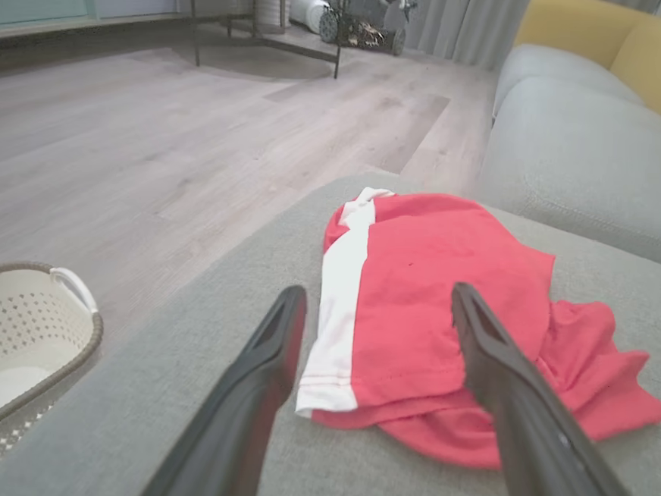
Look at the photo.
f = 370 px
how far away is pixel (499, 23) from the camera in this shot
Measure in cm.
Maybe 301.9 centimeters.
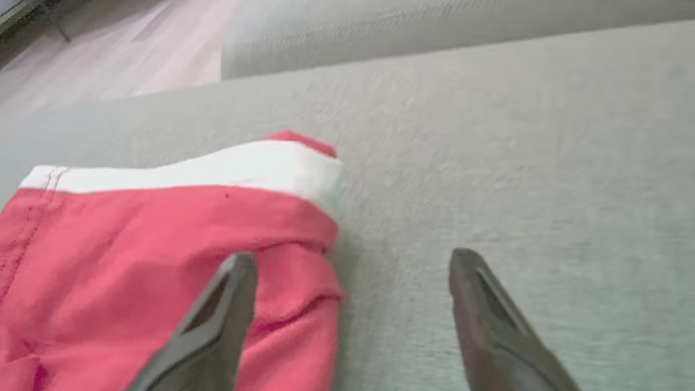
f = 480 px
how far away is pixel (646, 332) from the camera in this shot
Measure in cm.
Maybe 14.3 centimeters.
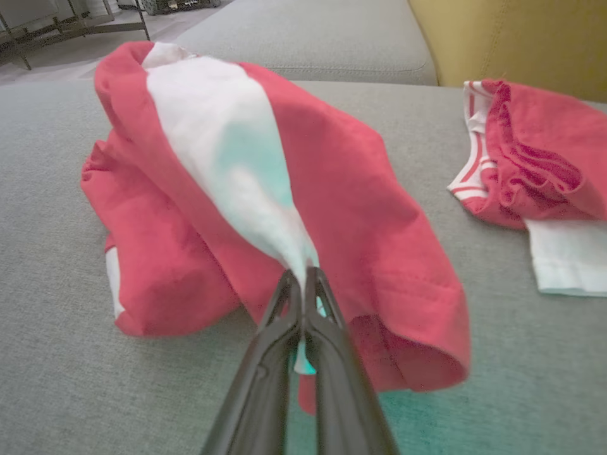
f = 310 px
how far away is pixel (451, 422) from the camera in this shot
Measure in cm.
Maybe 11.7 centimeters.
